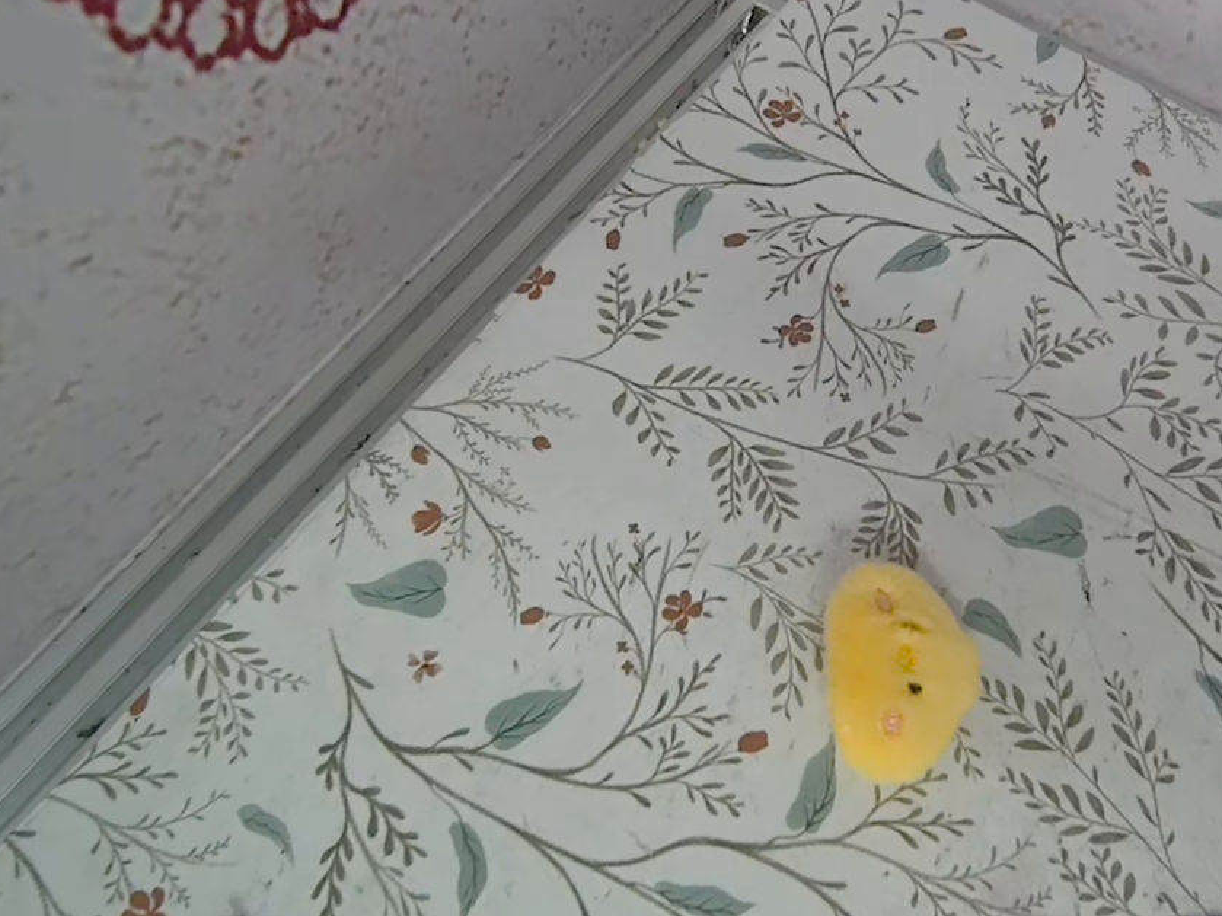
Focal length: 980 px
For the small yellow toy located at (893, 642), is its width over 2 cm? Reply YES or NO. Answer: YES
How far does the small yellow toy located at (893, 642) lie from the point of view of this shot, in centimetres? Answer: 30.0 cm
